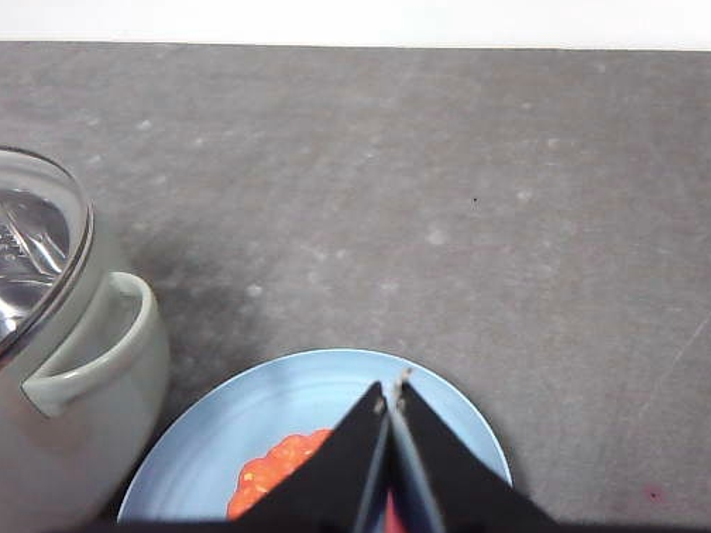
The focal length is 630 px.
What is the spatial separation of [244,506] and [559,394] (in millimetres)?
195

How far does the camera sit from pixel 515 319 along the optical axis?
42.2cm

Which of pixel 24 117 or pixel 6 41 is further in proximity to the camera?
pixel 6 41

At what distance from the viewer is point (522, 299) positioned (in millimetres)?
434

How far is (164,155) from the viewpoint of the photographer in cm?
64.0

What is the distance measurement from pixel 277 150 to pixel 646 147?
33.8cm

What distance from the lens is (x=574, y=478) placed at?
0.34 meters

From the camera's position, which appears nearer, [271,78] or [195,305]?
[195,305]

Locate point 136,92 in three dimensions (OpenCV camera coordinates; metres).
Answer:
(-0.252, -0.201, 0.756)

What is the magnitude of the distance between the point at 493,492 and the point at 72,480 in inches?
11.29

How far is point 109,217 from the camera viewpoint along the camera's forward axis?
57.5cm

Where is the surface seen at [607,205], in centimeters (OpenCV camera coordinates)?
(19.9, -4.9, 49.5)

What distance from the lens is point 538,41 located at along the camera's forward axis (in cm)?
71.5

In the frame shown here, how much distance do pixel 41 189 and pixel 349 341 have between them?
20.8 cm

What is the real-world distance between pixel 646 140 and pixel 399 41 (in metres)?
0.34

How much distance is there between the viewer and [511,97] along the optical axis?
2.093 feet

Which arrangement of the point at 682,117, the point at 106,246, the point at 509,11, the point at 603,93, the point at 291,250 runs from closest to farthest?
the point at 106,246, the point at 291,250, the point at 682,117, the point at 603,93, the point at 509,11

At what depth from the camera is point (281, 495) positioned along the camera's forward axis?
8.4 cm

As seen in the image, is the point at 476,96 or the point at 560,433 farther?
the point at 476,96

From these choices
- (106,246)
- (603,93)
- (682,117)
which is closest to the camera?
(106,246)

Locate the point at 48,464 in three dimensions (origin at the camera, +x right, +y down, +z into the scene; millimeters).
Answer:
(-141, 91, 301)

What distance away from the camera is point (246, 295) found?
0.48 metres

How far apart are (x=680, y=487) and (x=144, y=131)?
1.931 feet
